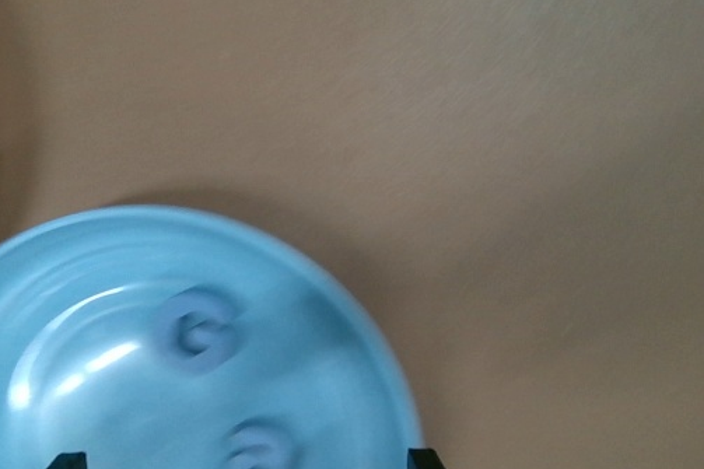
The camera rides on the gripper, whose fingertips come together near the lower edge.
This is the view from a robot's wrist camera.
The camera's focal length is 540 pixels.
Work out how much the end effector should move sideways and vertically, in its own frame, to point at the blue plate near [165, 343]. 3.4 centimetres left, then 2.4 centimetres up
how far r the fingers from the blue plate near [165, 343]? 6.2 centimetres
